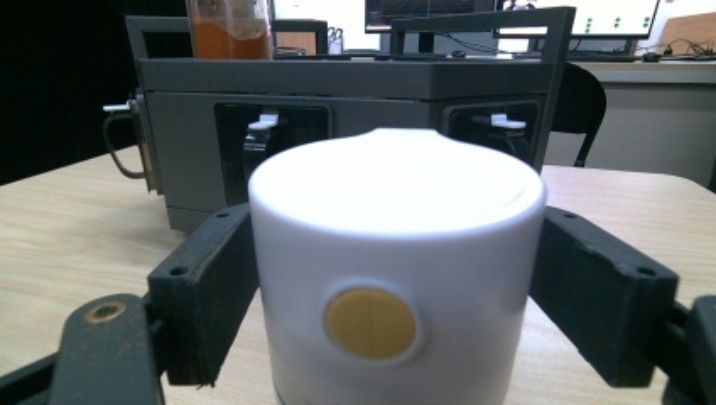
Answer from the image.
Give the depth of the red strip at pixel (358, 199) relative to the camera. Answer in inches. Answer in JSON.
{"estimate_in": null}
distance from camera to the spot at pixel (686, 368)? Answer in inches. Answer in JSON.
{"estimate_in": 2.4}
